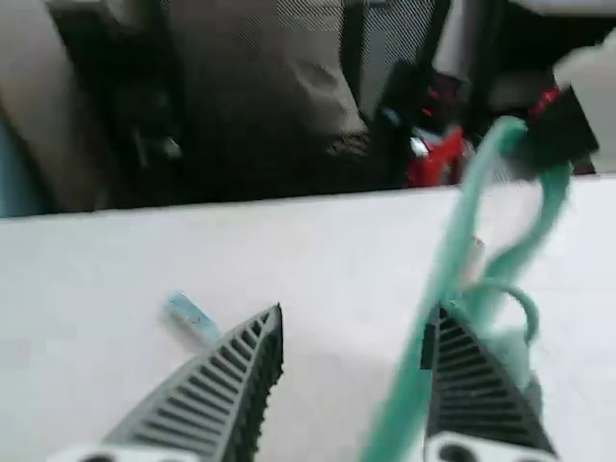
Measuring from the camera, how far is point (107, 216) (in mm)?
530

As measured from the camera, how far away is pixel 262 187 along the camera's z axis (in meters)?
0.799

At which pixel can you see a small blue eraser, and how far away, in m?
[190, 316], 0.393 m

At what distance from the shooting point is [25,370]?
360 millimetres

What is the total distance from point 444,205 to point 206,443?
0.515 meters

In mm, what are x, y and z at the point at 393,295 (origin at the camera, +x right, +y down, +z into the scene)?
(83, 63, 429)

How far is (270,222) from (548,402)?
1.072 feet

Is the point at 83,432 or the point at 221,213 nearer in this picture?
the point at 83,432

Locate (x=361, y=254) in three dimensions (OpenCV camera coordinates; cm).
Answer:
(5.7, 2.4, 47.6)

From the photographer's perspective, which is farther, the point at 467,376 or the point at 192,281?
the point at 192,281

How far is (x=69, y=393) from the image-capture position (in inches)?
13.57

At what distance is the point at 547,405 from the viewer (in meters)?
0.339

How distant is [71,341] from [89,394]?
62mm

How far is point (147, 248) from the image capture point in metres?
0.481

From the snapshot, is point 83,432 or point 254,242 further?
point 254,242

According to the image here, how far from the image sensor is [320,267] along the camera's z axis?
0.460 metres

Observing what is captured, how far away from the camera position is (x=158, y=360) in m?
0.368

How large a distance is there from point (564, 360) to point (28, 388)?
44.4cm
